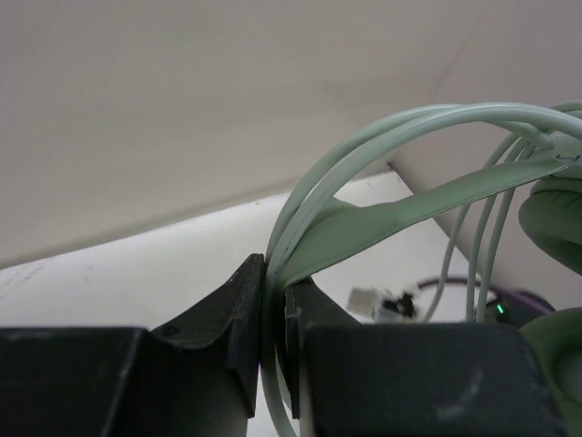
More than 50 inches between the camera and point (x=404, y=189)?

nope

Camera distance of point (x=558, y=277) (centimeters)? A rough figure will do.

roughly 75 centimeters

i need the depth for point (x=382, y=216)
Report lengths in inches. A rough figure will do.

roughly 5 inches

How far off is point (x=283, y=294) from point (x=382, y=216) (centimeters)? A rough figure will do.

roughly 4 centimeters

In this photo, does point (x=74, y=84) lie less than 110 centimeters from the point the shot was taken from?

yep

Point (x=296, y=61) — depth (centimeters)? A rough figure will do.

roughly 60 centimeters

